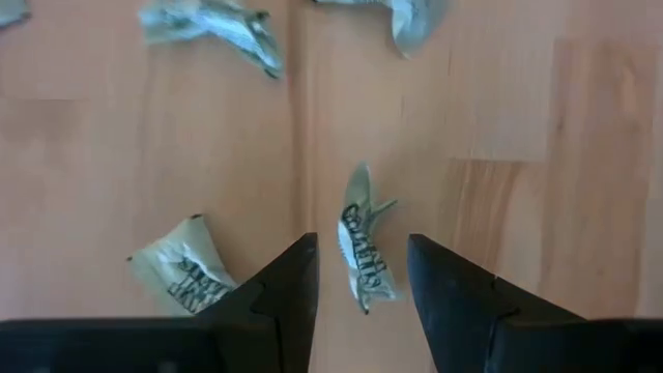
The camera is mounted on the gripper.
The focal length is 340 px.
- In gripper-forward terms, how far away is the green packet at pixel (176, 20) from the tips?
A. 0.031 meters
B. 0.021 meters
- A
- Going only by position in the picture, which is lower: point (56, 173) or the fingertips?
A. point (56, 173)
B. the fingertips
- B
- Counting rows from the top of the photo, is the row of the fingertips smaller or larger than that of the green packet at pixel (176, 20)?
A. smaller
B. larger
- B
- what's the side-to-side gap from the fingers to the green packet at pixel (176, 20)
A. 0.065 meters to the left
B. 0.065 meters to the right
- A
